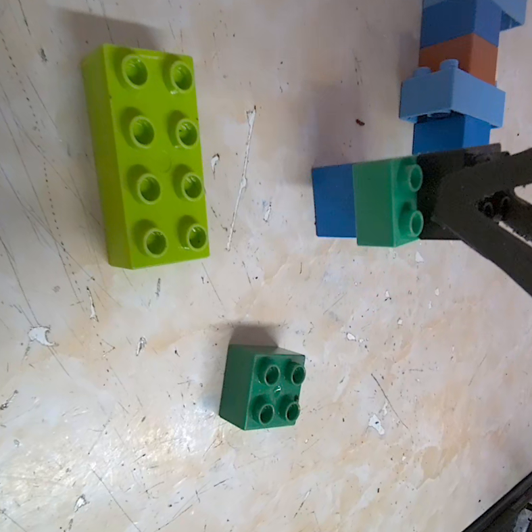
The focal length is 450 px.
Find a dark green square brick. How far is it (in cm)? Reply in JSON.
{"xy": [263, 385], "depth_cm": 19.5}
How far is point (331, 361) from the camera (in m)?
0.253
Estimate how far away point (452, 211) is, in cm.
17.0
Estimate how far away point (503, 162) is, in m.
0.152
